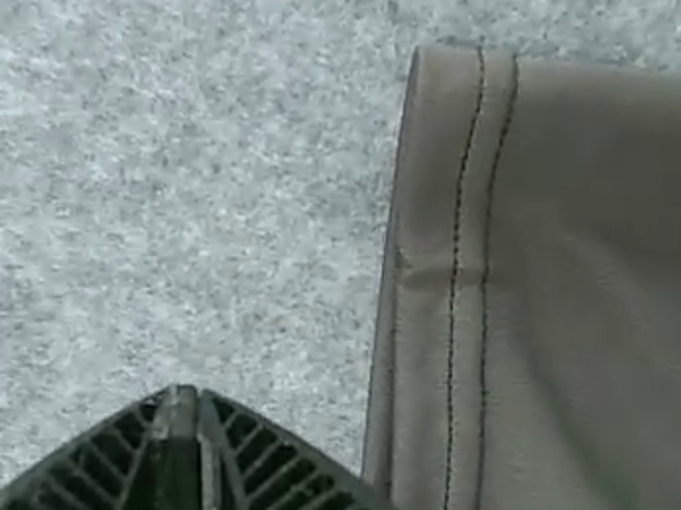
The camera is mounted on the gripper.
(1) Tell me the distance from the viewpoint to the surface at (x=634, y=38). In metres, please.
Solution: 0.182 m or so.
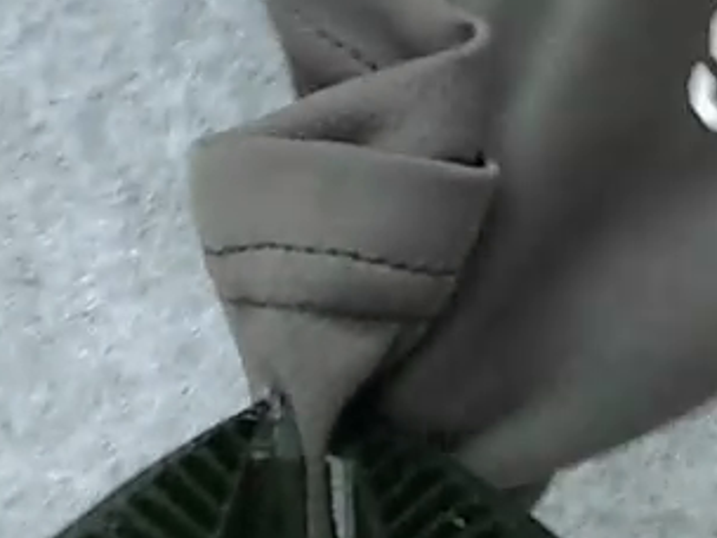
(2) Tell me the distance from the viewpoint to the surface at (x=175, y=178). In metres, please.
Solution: 0.190 m or so.
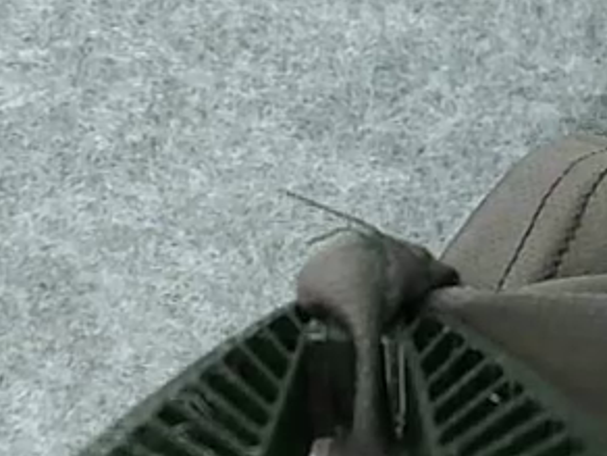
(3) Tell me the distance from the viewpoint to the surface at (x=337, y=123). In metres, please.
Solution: 0.204 m or so.
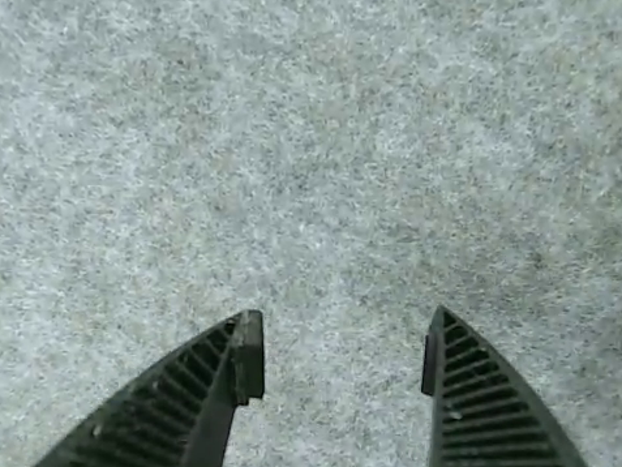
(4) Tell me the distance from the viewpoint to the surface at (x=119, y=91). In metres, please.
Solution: 0.178 m or so.
